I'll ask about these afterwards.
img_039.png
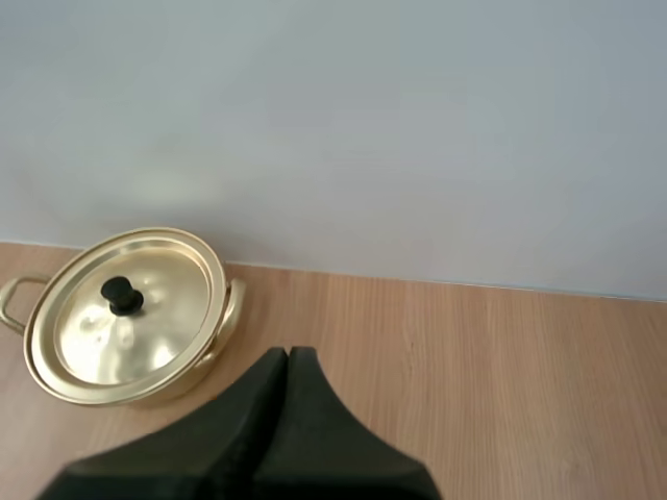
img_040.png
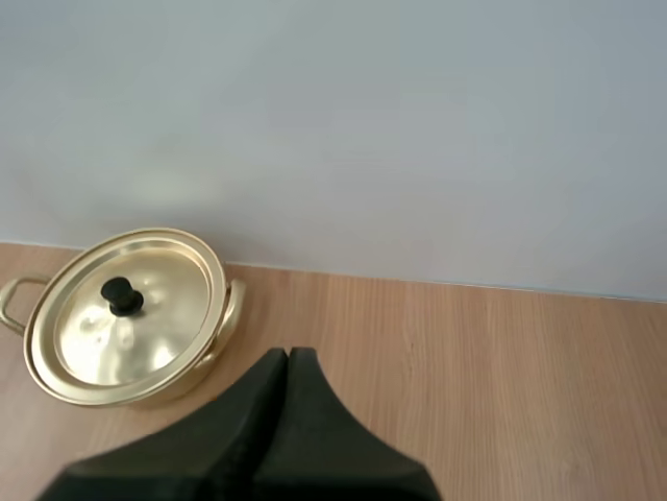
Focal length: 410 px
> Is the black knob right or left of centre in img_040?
left
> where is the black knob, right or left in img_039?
left
